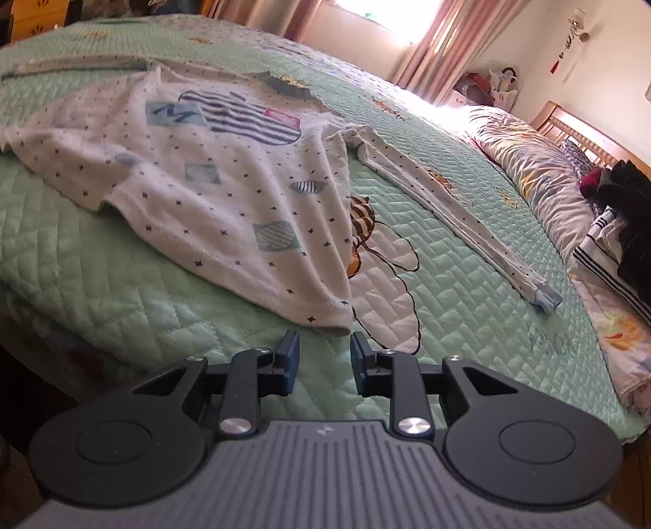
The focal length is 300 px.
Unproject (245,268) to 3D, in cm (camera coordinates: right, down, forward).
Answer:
(-4.7, 0.2, 17.3)

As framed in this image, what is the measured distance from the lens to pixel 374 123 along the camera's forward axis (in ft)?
1.819

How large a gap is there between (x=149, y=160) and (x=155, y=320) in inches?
5.49

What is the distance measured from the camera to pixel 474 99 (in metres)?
1.899

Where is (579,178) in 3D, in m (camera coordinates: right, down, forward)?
(0.724, -0.245, 0.614)

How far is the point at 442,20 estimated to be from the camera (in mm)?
1703

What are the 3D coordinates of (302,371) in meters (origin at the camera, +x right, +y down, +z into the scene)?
(-0.012, 0.056, 0.152)

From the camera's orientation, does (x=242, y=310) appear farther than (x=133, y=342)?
Yes

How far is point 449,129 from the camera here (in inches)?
42.58

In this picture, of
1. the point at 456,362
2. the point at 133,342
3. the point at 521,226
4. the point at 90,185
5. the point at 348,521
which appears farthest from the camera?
the point at 521,226

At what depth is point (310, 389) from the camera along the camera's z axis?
0.481 ft

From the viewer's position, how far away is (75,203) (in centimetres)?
14.7

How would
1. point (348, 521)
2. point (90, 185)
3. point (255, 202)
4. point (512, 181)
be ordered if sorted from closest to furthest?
point (348, 521) → point (90, 185) → point (255, 202) → point (512, 181)

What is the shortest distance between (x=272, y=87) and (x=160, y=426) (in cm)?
50.9

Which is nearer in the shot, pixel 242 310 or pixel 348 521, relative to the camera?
pixel 348 521

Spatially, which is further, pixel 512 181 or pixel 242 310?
pixel 512 181

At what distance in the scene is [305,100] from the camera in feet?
1.473

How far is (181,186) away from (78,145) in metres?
0.116

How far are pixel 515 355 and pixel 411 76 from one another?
249.6 centimetres

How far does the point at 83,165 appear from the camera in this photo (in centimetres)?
15.5

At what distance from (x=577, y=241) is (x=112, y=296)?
0.787m

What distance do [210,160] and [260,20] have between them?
239.9cm

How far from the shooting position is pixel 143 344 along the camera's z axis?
124 millimetres
